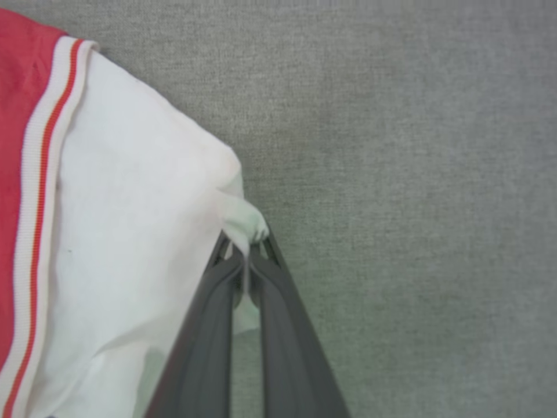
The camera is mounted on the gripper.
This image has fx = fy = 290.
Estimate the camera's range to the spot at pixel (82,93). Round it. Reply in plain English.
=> The range from the camera to the spot at pixel (82,93) is 11 centimetres.
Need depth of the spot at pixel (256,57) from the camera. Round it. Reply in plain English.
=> In camera coordinates, the spot at pixel (256,57) has a depth of 12 centimetres.
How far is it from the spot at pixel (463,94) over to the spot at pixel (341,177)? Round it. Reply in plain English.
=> The straight-line distance between the spot at pixel (463,94) and the spot at pixel (341,177) is 7 centimetres.
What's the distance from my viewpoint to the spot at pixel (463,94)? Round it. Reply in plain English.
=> Seen from the camera, the spot at pixel (463,94) lies at a depth of 13 centimetres.
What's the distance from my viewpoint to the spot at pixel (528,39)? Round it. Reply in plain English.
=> The photo places the spot at pixel (528,39) at a depth of 14 centimetres.
